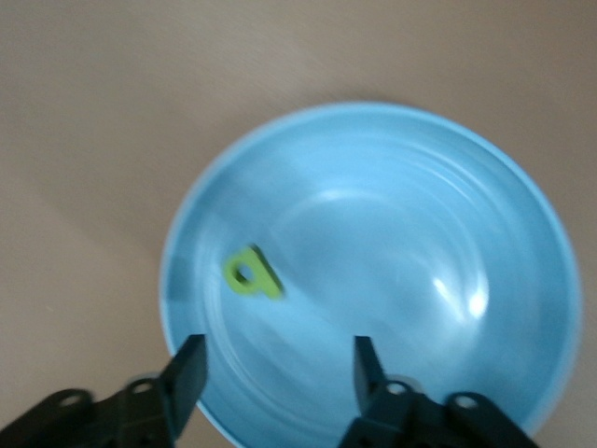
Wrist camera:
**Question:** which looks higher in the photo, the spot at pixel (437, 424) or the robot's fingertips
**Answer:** The robot's fingertips.

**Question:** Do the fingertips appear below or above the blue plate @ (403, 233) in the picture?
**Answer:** Below.

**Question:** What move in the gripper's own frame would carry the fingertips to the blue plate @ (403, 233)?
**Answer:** 63 mm to the right, 57 mm up and 29 mm forward.

